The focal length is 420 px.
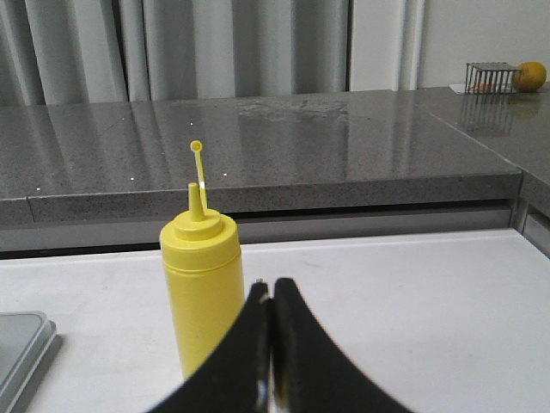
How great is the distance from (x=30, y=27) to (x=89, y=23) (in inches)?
6.08

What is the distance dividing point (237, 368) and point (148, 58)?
1.140 metres

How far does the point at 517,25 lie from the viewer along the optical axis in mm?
1085

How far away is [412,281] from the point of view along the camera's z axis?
1.731 ft

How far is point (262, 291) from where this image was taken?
0.104 metres

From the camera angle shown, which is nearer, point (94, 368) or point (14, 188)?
point (94, 368)

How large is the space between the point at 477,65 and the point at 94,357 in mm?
951

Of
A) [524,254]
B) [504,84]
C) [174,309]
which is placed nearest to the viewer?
[174,309]

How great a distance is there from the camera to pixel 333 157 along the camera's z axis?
675 millimetres

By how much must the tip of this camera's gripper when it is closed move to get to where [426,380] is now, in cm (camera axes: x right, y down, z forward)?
(14.0, 13.8, 27.8)

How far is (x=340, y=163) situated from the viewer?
65.0cm

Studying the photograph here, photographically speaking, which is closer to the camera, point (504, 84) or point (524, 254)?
point (524, 254)

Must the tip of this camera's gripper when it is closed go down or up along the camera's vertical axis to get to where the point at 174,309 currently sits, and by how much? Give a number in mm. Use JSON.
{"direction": "down", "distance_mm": 59}

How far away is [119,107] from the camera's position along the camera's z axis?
1.032 meters

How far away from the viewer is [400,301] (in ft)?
1.624

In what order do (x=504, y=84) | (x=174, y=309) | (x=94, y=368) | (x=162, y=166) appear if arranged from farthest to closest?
(x=504, y=84) → (x=162, y=166) → (x=94, y=368) → (x=174, y=309)

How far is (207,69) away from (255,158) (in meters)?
0.576

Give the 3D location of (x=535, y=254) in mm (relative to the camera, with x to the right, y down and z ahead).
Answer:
(352, 77, 571)

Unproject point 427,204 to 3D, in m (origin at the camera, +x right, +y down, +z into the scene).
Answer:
(0.237, 0.012, 0.648)

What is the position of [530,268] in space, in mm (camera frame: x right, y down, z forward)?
(329, 91, 544)

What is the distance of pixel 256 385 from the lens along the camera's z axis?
0.068 metres

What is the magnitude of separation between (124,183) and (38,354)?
0.848ft

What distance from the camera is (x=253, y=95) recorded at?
1194 mm

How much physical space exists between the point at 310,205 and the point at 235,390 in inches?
21.02

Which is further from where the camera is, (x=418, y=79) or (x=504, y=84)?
(x=418, y=79)

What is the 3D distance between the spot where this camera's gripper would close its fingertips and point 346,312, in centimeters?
38.8

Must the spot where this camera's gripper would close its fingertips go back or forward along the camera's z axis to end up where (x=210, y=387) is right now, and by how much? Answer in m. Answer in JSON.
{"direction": "back", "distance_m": 0.049}
